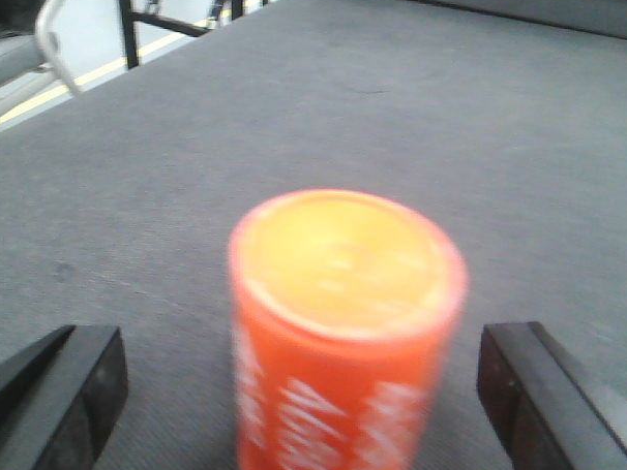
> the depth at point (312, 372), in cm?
10.8 cm
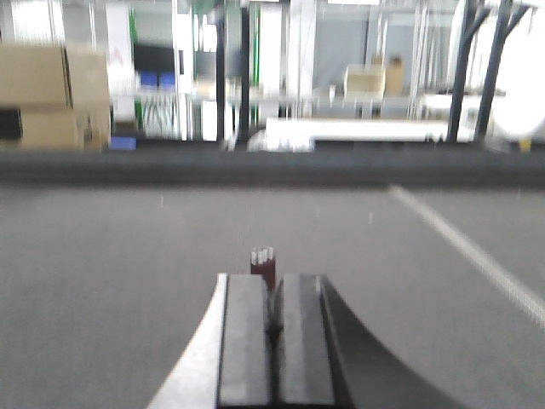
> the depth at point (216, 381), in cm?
7.8 cm
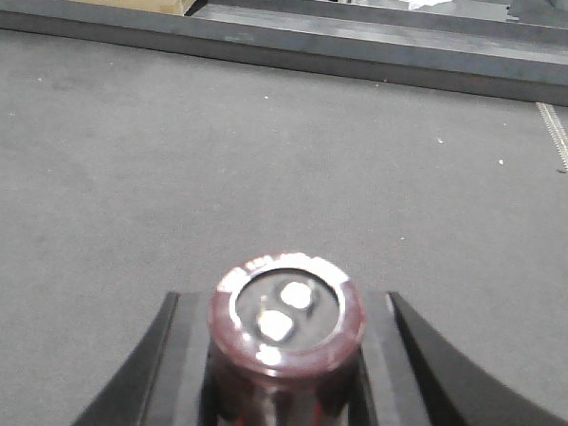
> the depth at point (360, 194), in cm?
65.5 cm
